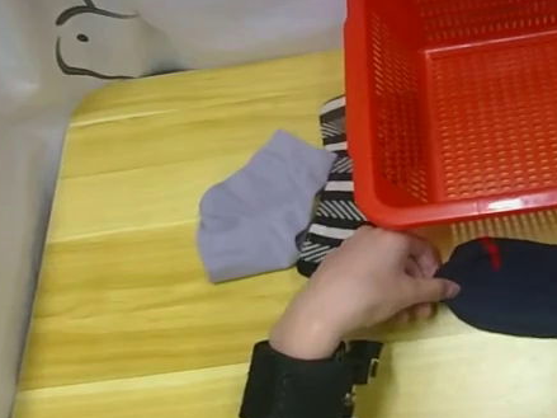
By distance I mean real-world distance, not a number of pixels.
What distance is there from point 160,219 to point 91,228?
2.58 inches

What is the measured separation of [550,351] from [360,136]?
9.12 inches

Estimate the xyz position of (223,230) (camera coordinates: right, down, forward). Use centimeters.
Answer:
(-4.4, 2.0, 60.3)

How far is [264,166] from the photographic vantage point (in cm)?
61.6

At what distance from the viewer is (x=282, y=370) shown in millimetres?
404

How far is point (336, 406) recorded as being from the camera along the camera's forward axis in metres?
0.412

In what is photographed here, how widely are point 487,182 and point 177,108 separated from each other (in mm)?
334

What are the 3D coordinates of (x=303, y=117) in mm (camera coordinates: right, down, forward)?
(22, -98, 636)

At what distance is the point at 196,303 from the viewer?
60.0 centimetres

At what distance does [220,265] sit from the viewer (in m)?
0.591

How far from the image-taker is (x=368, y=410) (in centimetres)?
50.8

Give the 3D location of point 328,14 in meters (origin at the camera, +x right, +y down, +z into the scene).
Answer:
(0.043, -0.203, 0.610)

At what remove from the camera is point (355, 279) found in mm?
427

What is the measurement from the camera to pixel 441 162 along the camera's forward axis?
55.2 centimetres

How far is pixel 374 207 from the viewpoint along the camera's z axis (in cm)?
44.6
